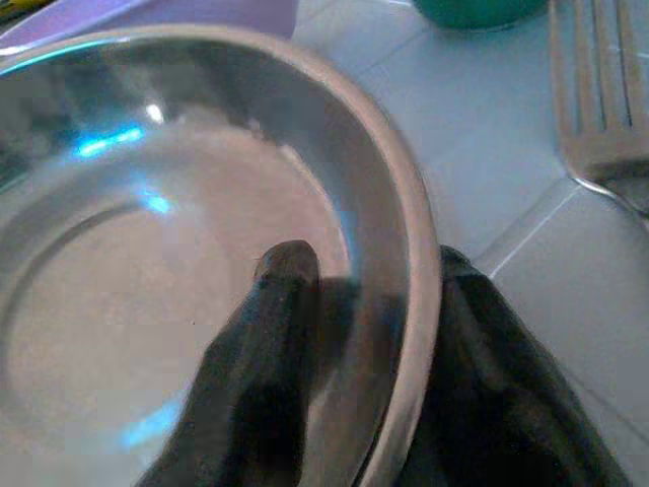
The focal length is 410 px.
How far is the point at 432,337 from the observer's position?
0.067 m

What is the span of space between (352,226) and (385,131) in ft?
0.089

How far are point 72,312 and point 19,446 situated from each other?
0.120 feet

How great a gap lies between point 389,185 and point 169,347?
7.3 cm

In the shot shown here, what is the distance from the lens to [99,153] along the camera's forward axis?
151 millimetres

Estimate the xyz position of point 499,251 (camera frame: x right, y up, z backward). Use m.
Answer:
(0.043, -0.003, -0.101)

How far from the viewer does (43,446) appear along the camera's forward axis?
10.5cm

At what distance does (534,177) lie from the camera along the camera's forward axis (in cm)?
11.1

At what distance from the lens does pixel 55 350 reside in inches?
4.69

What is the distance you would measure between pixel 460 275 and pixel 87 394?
0.335ft

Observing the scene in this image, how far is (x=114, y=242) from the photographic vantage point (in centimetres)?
13.6

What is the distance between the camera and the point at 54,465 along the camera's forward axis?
0.102 metres

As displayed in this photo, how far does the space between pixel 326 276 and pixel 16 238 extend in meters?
0.114

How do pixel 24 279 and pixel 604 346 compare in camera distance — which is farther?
pixel 24 279

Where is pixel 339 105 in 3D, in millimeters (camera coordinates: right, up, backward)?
(3, 32, -100)

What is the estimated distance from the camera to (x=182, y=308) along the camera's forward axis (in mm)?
116

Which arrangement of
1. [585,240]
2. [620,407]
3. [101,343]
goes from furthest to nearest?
[101,343] → [585,240] → [620,407]

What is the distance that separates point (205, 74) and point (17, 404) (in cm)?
10.9

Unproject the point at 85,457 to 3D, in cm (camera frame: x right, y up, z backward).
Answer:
(-6.0, -5.4, -10.2)

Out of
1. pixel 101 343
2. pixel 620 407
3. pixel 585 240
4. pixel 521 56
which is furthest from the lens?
pixel 521 56

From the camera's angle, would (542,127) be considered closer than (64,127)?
Yes

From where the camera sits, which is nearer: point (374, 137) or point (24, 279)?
point (374, 137)

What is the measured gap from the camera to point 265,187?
0.130 metres
